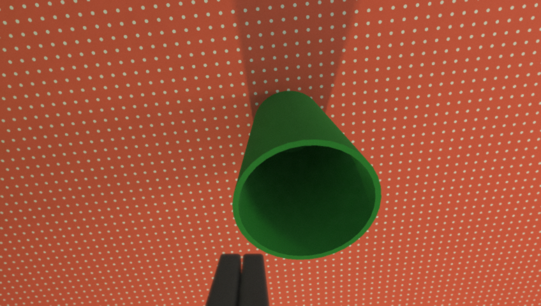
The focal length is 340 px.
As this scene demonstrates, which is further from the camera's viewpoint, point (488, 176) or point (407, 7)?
point (488, 176)

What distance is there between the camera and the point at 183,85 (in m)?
0.243

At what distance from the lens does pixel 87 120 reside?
253 millimetres

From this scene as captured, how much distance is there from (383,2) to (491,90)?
0.368ft

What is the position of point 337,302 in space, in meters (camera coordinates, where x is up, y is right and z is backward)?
(-0.163, 0.073, -0.368)

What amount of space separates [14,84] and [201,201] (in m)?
0.160

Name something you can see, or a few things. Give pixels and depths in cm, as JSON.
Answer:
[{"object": "cup", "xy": [302, 182], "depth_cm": 23.8}]

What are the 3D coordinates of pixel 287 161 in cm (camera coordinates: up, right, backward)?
(-0.7, 1.3, -26.0)

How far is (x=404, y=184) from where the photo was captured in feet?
0.970

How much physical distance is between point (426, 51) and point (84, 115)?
0.832 ft

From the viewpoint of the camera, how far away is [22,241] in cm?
30.6

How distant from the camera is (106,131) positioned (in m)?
0.258

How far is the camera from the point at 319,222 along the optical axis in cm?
20.5

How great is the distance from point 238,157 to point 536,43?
0.234 metres

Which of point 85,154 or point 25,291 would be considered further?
point 25,291

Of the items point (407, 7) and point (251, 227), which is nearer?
point (251, 227)

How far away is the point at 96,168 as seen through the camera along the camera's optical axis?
27.3cm

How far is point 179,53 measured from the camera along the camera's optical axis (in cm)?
23.2
